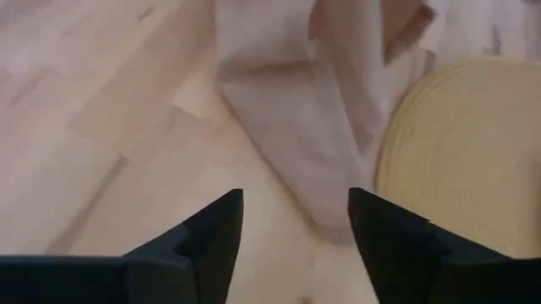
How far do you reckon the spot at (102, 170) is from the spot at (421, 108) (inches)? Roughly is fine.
Around 10 inches.

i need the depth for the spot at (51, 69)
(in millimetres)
Close to 176 millimetres.

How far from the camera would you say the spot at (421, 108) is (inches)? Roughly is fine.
About 9 inches.

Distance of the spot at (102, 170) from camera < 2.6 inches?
nope

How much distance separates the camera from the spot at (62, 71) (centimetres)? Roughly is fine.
The camera is 18 centimetres from the spot at (62, 71).

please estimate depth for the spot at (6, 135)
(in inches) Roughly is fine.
Somewhere near 6 inches.

